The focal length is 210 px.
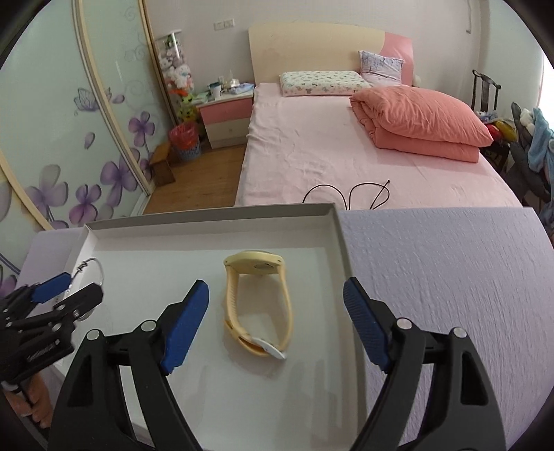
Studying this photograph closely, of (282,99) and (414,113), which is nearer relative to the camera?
(414,113)

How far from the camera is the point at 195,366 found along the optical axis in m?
0.14

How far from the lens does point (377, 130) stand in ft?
2.67

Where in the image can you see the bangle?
(92, 269)

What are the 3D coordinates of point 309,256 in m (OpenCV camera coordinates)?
(0.030, 0.028, 0.194)

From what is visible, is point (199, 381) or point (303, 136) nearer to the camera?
point (199, 381)

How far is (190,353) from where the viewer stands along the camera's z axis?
14.4 cm

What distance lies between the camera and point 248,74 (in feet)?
5.04

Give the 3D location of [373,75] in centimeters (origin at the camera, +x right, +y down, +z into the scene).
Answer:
(80.7, -125.4, 132.5)

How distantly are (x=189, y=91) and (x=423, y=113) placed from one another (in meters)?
1.78

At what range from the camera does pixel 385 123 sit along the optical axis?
0.72 metres

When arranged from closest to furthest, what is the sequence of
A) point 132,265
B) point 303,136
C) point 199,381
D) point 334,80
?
point 199,381 → point 132,265 → point 303,136 → point 334,80

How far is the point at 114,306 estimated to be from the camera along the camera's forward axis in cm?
17.0

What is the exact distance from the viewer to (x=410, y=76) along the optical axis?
1333mm

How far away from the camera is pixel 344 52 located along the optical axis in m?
1.30

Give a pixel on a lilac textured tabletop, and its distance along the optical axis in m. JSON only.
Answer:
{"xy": [450, 278], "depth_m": 0.159}

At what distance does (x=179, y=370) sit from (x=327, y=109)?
1336 mm

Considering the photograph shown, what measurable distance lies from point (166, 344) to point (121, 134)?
1.59 metres

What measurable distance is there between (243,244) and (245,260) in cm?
5.3

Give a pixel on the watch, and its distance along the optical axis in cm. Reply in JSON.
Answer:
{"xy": [258, 305], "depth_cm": 16.8}

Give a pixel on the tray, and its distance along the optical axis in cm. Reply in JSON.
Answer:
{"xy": [312, 243], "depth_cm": 20.1}
